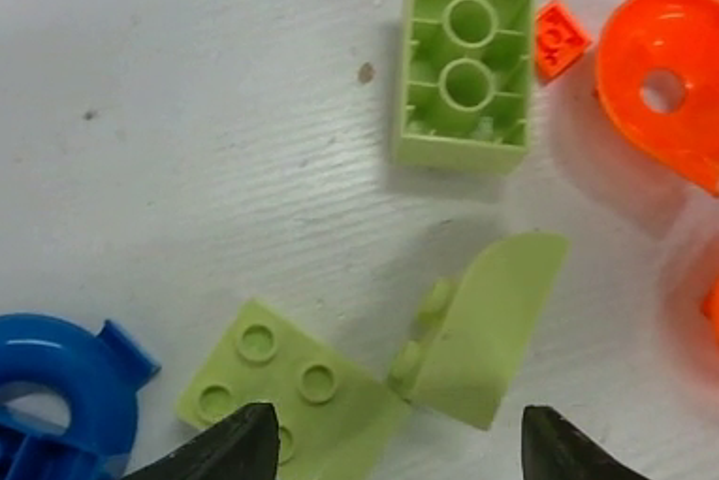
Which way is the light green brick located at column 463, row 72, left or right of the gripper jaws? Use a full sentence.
Relative to the gripper, the light green brick located at column 463, row 72 is on the right.
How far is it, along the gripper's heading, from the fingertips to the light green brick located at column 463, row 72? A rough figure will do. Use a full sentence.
Only counting the approach direction, the light green brick located at column 463, row 72 is forward of the fingertip plane by 81 millimetres.
